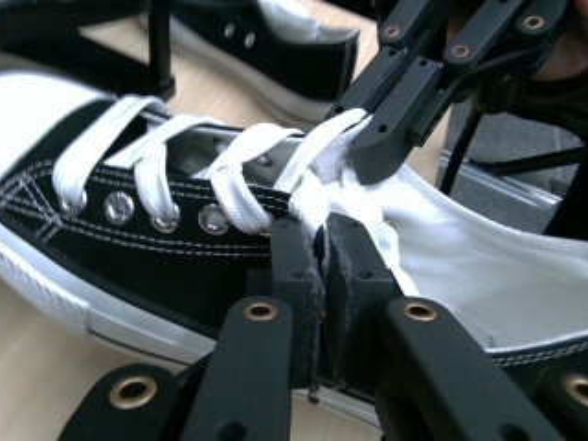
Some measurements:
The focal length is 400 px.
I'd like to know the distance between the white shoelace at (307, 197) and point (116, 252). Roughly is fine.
Roughly 58 millimetres
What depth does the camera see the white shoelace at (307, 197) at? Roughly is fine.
Roughly 111 millimetres
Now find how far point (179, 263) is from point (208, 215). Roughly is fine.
Roughly 17 millimetres
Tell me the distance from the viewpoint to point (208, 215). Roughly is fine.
Roughly 114 millimetres
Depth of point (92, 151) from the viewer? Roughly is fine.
Roughly 120 millimetres
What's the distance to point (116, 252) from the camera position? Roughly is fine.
Roughly 116 millimetres
